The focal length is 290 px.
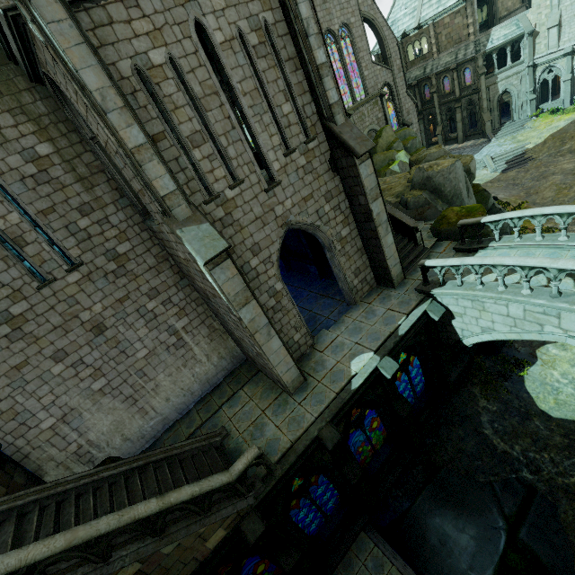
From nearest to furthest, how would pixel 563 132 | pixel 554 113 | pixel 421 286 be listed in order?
pixel 421 286, pixel 563 132, pixel 554 113

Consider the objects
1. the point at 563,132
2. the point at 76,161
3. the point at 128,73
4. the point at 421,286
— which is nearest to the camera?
the point at 128,73

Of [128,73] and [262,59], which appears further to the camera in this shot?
[262,59]

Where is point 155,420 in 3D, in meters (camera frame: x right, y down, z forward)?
(-5.37, 5.45, 11.73)

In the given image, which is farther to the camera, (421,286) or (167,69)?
(421,286)

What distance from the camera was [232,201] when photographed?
9109 mm

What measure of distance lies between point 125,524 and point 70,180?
990 centimetres

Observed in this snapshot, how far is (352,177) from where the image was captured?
10.9m

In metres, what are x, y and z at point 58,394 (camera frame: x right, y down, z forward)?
(-7.97, 3.74, 10.02)

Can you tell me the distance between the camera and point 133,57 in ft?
23.2

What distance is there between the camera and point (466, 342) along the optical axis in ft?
39.3

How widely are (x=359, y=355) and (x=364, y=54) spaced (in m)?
33.7

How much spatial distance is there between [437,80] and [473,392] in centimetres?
4036

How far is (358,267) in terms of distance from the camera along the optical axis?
13.0m

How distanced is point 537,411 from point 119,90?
1861 centimetres

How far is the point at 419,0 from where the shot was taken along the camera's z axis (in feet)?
115

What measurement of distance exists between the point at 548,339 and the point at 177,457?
41.3 feet

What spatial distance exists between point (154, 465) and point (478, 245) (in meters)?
14.8

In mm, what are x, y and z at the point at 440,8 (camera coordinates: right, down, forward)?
(17666, -32172, 33156)

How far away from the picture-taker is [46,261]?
31.1 feet

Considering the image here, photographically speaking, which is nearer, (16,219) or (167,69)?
(167,69)

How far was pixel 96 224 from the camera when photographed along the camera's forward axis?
32.9 feet

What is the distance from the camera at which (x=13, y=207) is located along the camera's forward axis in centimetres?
878
